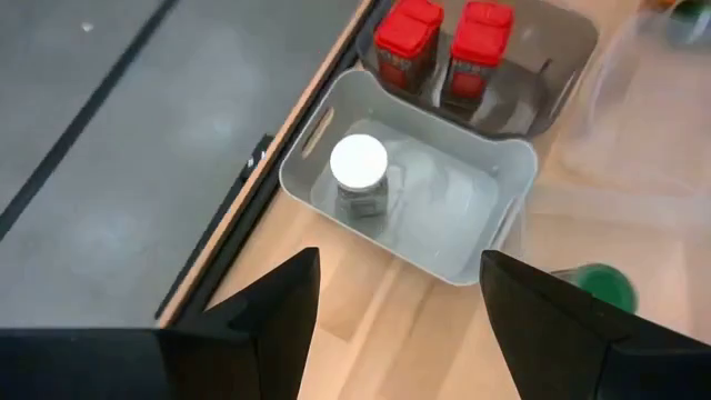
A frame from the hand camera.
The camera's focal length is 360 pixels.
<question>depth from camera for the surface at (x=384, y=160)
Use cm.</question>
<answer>27.8 centimetres</answer>
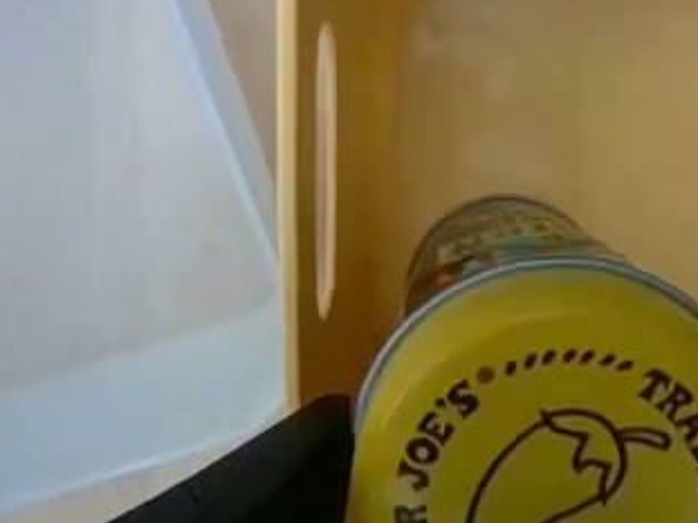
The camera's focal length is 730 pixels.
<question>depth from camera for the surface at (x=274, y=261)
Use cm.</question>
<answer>18.9 centimetres</answer>
